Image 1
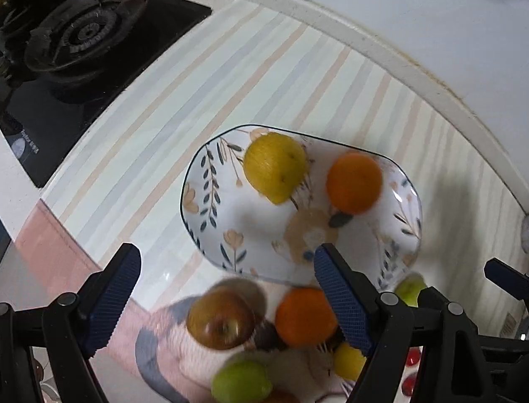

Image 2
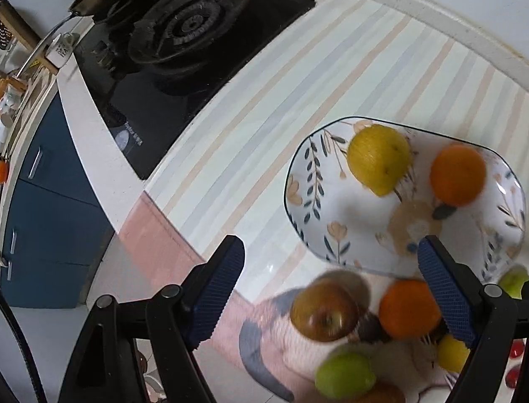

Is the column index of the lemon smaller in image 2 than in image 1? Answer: no
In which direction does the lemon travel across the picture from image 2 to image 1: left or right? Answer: left
